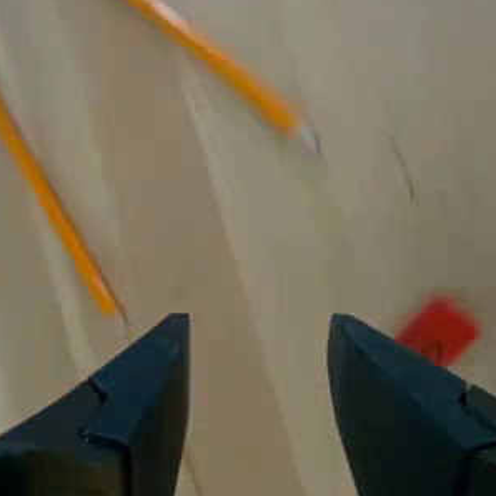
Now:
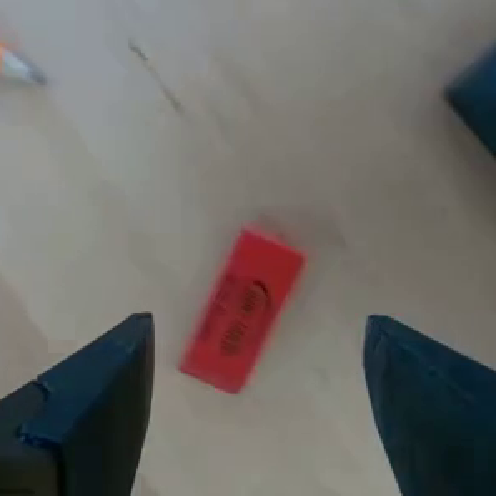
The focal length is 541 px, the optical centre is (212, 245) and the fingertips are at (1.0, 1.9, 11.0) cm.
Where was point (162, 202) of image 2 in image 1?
[379, 259]
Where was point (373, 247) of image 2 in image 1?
out of view
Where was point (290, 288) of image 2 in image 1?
[459, 351]
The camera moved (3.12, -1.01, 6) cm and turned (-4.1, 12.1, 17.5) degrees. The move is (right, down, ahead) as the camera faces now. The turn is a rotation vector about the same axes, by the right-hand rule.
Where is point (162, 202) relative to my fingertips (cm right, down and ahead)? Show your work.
Same point in image 1: (379, 259)
Lens distortion: small
Corrected for the turn = (379, 259) rotated by (4.1, -12.1, -17.5) degrees = (253, 189)
Disparity in x = 253 − 162 = 91 px
Pixels from centre = 253 − 212 = 41 px
Depth = (focal length × move right − pixels from centre × move ahead) ÷ disparity = (541 × 3.12 − 41 × 6) ÷ 91 = (1687.92 − 246) ÷ 91 = 1441.92 ÷ 91 = 15.8 cm
Right of the camera = (x − centre x) × depth ÷ focal length = (162 − 212) × 15.8 ÷ 541 = -1.5 cm
Down from the camera = (y − centre y) × depth ÷ focal length = (202 − 245) × 15.8 ÷ 541 = -1.3 cm
Offset = (right, down, depth) − fingertips = (-1.5, -1.3, 15.8) − (1.0, 1.9, 11.0) = (-2.5, -3.2, 4.8) cm
Between the fingers? no
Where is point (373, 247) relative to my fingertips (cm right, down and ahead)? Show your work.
Same point in image 1: out of view, so can't triangulate
Estimated depth ≈ 15.3 cm
Right of the camera = (x − centre x) × depth ÷ focal length = (373 − 212) × 15.3 ÷ 541 = 4.6 cm
Down from the camera = (y − centre y) × depth ÷ focal length = (247 − 245) × 15.3 ÷ 541 = 0.1 cm
Offset = (right, down, depth) − fingertips = (4.6, 0.1, 15.3) − (1.0, 1.9, 11.0) = (3.6, -1.8, 4.3) cm
Between the fingers? no
